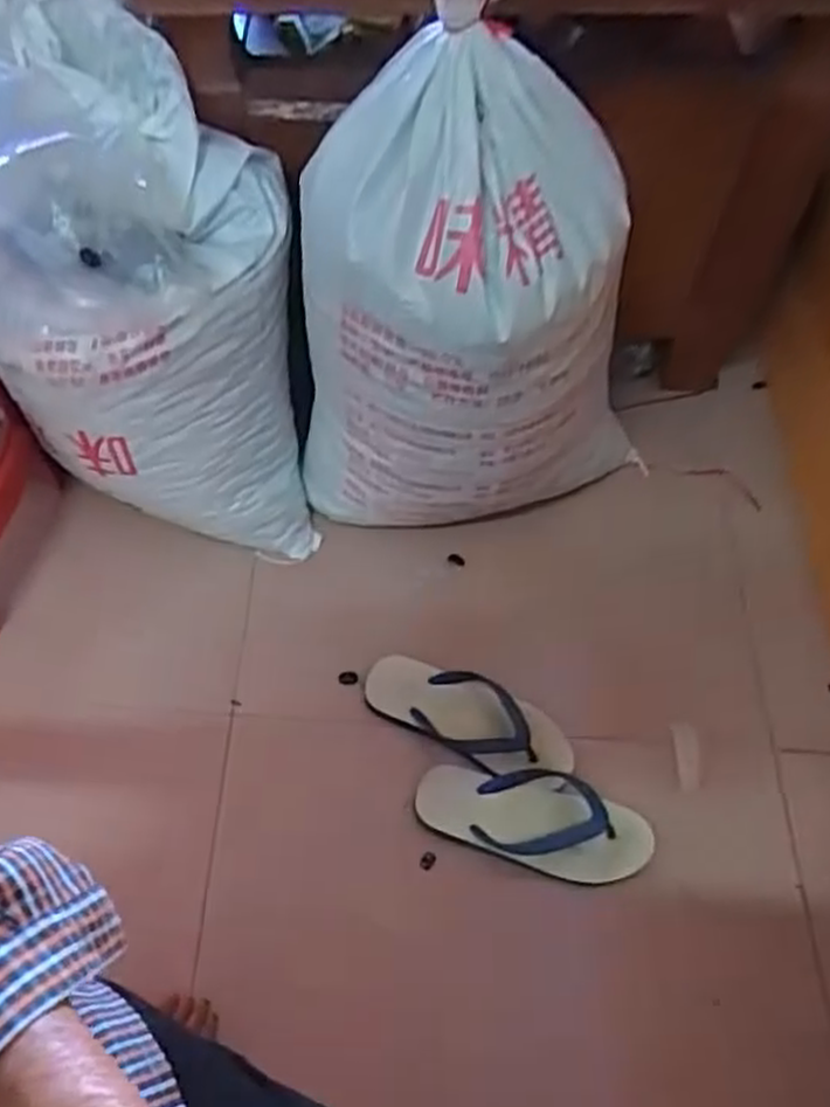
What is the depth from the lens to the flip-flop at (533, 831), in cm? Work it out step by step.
Opposite edges: (422, 777), (650, 863)
True size parallel to the image plane ≈ 25.4 cm
Size in pixels = √((650 − 422)² + (863 − 777)²) = 244 px
Focal length ≈ 880 px
Distance from the camera = focal length × true size ÷ size in pixels = 880 × 25.4 ÷ 244 = 91.6 cm
